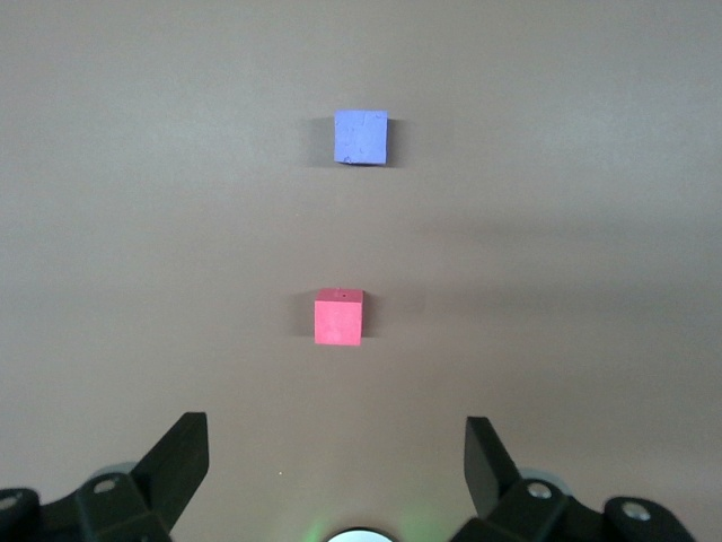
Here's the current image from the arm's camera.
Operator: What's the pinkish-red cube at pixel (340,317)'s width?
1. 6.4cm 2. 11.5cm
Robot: 1
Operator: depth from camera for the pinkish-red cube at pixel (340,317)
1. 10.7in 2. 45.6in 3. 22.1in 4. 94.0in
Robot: 3
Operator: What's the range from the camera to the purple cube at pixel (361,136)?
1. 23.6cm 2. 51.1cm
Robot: 2
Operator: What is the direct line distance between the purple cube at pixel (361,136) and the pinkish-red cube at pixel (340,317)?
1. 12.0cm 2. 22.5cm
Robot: 2
